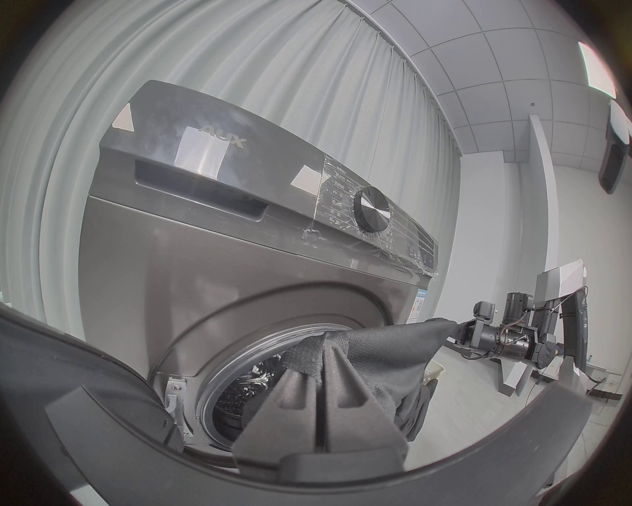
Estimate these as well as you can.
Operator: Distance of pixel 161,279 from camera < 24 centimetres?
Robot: yes
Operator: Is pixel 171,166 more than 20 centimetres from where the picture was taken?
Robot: no
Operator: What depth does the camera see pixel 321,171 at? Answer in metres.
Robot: Maybe 0.180 metres.
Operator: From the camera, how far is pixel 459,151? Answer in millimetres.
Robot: It's about 1955 millimetres away.
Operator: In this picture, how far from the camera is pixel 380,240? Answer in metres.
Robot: It's 0.233 metres away.
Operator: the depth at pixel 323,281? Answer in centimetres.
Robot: Maybe 20.2 centimetres.
